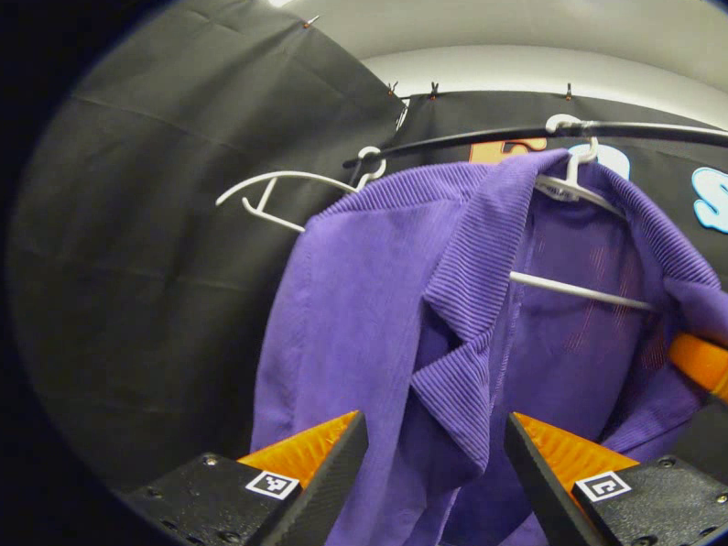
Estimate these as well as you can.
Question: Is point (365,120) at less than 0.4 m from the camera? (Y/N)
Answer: N

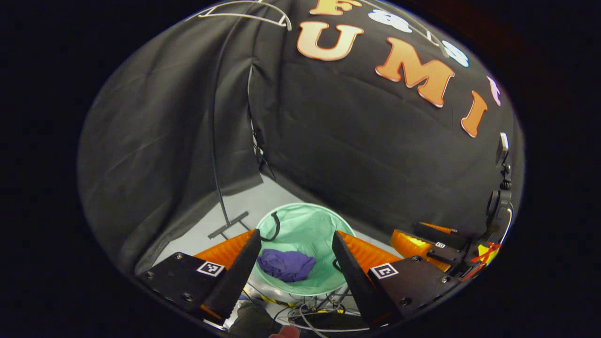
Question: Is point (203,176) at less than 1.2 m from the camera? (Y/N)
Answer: Y

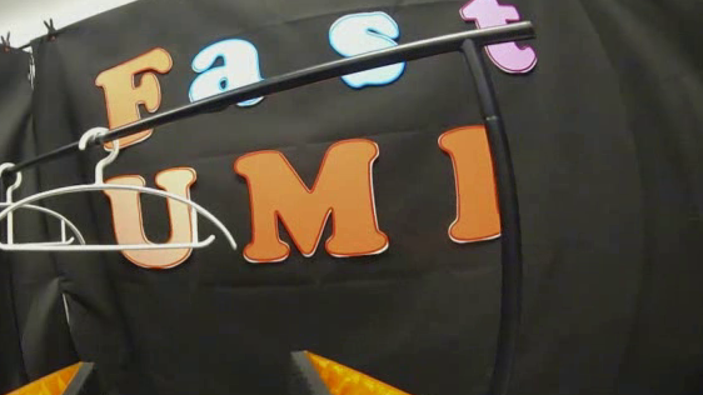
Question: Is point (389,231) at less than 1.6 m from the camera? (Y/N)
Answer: Y

